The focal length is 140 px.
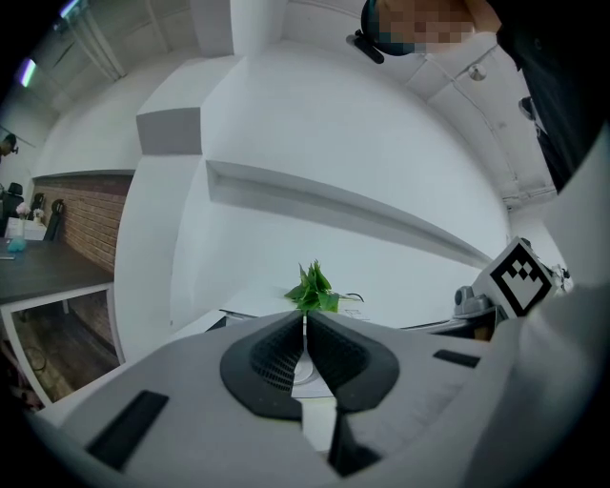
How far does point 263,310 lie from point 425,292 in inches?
47.53

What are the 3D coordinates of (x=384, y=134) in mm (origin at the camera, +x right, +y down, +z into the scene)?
(472, -642, 667)

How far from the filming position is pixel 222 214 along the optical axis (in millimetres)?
662

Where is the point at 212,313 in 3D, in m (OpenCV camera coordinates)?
(-0.170, 0.129, 0.222)

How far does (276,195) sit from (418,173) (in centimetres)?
87.3

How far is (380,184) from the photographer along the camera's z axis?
0.65 meters

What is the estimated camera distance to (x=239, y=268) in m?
0.67

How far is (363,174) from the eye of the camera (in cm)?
63.3

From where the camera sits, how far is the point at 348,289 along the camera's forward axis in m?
0.77

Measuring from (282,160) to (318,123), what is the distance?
29.9 cm

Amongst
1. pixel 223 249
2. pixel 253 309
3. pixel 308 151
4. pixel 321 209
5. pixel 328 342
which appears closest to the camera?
pixel 328 342

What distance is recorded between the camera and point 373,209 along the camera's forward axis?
2.515 ft

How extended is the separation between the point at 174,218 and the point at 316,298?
597mm

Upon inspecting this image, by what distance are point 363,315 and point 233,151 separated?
0.78m

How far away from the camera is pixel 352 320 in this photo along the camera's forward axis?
8.9cm

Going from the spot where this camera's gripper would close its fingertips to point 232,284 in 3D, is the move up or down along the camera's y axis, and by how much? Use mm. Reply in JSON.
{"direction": "down", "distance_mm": 153}

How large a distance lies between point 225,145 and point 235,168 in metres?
0.12

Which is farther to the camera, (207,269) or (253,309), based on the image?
(207,269)

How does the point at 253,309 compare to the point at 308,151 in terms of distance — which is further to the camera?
the point at 308,151

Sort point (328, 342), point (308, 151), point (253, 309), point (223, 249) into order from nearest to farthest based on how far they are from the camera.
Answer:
point (328, 342)
point (253, 309)
point (308, 151)
point (223, 249)

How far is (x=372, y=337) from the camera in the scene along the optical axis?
0.213ft

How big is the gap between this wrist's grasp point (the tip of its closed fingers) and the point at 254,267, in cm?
63.0

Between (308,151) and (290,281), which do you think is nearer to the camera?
(308,151)

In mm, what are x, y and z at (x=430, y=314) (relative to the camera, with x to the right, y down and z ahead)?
(1045, 592, 898)

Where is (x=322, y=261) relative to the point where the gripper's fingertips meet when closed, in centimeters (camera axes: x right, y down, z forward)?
(8.6, 4.4, 63.7)

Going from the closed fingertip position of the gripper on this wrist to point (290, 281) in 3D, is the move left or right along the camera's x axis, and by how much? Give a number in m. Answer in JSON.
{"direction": "left", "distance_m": 0.082}

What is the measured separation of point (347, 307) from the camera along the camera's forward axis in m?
0.39
